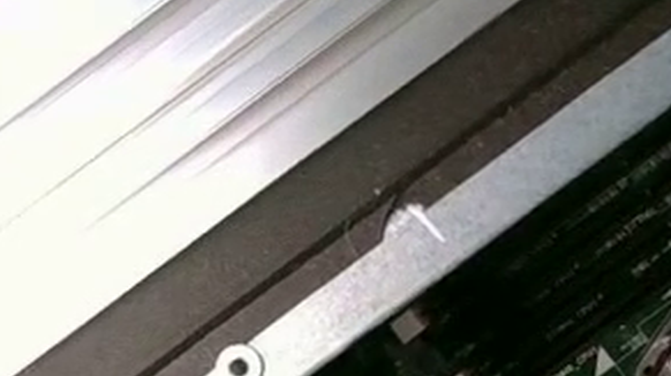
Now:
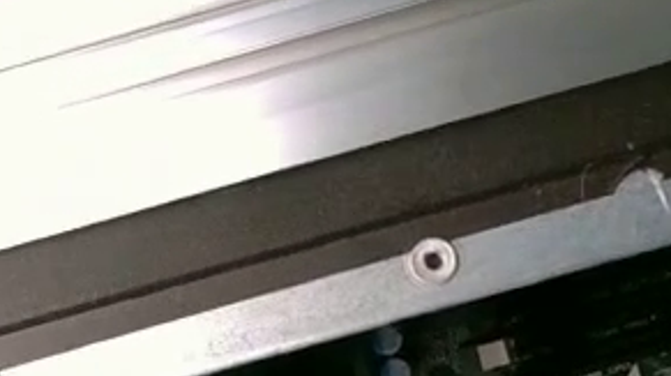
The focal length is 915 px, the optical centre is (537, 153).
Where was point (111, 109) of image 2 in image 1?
[27, 292]
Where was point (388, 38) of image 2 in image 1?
[261, 126]
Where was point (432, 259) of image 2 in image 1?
[237, 366]
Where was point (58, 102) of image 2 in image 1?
out of view
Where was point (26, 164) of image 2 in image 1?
out of view
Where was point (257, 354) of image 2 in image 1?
out of view
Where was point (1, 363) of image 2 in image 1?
out of view
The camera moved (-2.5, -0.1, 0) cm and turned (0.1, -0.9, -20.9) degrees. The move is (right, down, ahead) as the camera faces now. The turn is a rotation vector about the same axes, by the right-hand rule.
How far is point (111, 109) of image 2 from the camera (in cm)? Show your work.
Same point in image 1: (27, 292)
Lens distortion: small
With the camera's turn undone = (27, 292) rotated by (-0.1, 0.9, 20.9) degrees = (29, 106)
Shift in x = 29 - 111 = -82 px
Pixels from centre = 29 - 537 = -508 px
Depth = (focal length * move right - pixels from centre * move ahead) / shift = (915 * (-2.5) - (-508) * 0) / (-82) = (-2287.5 - 0) / (-82) = -2287.5 / (-82) = 27.9 cm
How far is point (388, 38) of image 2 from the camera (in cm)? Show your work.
Same point in image 1: (261, 126)
Lens distortion: small
With the camera's turn undone = (261, 126) rotated by (-0.1, 0.9, 20.9) degrees = (304, 34)
Shift in x = 304 - 388 = -84 px
Pixels from centre = 304 - 537 = -233 px
Depth = (focal length * move right - pixels from centre * move ahead) / shift = (915 * (-2.5) - (-233) * 0) / (-84) = (-2287.5 - 0) / (-84) = -2287.5 / (-84) = 27.2 cm
